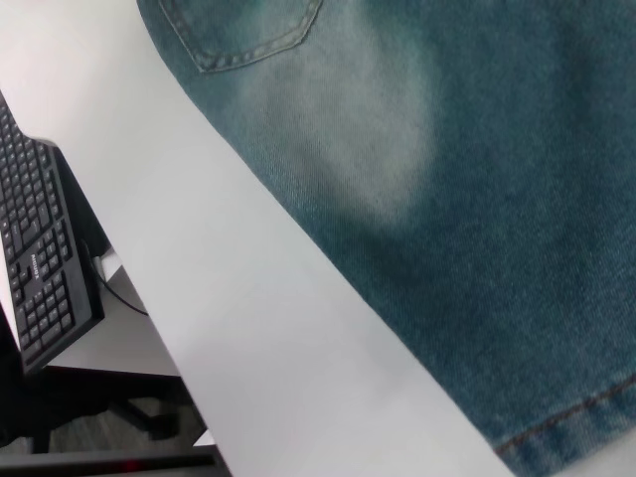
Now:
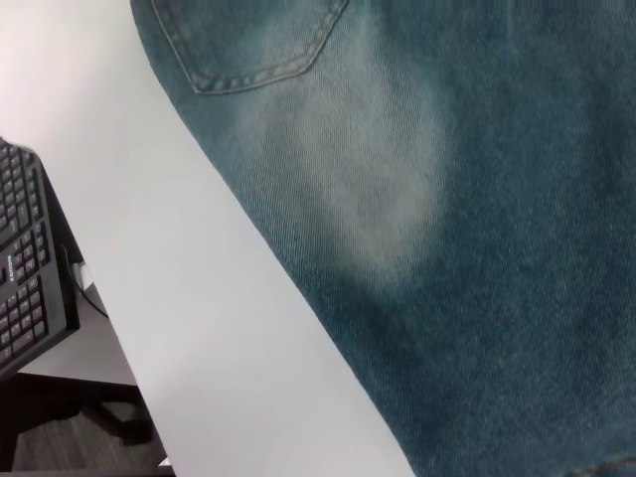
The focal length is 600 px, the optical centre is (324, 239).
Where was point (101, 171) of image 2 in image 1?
[115, 156]
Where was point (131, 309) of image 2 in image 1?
[151, 279]
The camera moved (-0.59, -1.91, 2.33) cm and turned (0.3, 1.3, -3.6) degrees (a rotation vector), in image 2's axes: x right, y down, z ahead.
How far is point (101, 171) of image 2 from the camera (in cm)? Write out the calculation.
Same point in image 1: (115, 156)
Lens distortion: small
Corrected for the turn = (115, 156) rotated by (-0.3, -1.3, 3.6) degrees = (105, 145)
Shift in y = 145 − 171 = -26 px
Pixels from centre = 145 − 239 = -94 px
Depth = (focal length × move down − pixels from centre × move ahead) ÷ shift = (600 × (-1.91) − (-94) × 2.33) ÷ (-26) = (-1146 − (-219.02)) ÷ (-26) = -926.98 ÷ (-26) = 35.7 cm
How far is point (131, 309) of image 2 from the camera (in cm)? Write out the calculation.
Same point in image 1: (151, 279)
Lens distortion: small
Corrected for the turn = (151, 279) rotated by (-0.3, -1.3, 3.6) degrees = (134, 271)
Shift in y = 271 − 309 = -38 px
Pixels from centre = 271 − 239 = 32 px
Depth = (focal length × move down − pixels from centre × move ahead) ÷ shift = (600 × (-1.91) − 32 × 2.33) ÷ (-38) = (-1146 − 74.56) ÷ (-38) = -1220.56 ÷ (-38) = 32.1 cm
